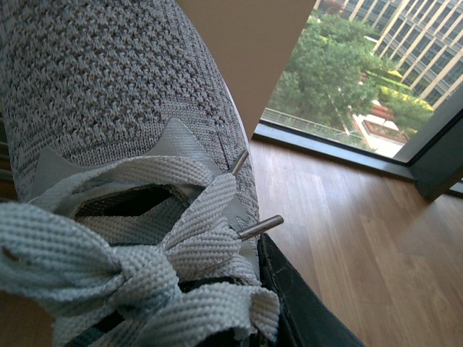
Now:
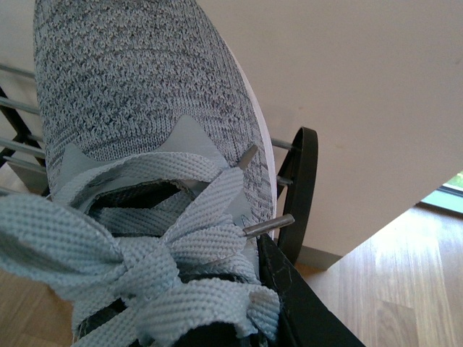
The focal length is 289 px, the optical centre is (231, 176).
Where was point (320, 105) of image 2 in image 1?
hidden
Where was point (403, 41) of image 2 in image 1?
[256, 32]
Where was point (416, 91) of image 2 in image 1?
[270, 68]
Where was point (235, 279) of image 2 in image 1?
on the gripper
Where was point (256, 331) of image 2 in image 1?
on the gripper
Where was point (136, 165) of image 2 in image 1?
moved
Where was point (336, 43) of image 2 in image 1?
[216, 30]
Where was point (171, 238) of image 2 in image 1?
moved
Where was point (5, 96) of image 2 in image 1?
out of view
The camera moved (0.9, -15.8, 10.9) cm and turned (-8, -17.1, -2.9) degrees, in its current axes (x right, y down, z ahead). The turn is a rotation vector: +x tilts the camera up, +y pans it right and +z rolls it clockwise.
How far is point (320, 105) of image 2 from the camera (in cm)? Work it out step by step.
Same point in image 1: hidden, so can't triangulate
Depth by eye ≈ 38.4 cm
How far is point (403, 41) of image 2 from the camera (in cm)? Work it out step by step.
Same point in image 1: (256, 32)
Lens distortion: small
With the camera's turn undone = (256, 32) rotated by (8, 17.1, 2.9) degrees = (365, -34)
Shift in y = -34 - 41 = -75 px
Pixels from centre = -34 - 176 = -210 px
Depth = (focal length × move down - pixels from centre × move ahead) / shift = (289 × (-15.8) - (-210) × 10.9) / (-75) = (-4566.2 - (-2289)) / (-75) = -2277.2 / (-75) = 30.4 cm
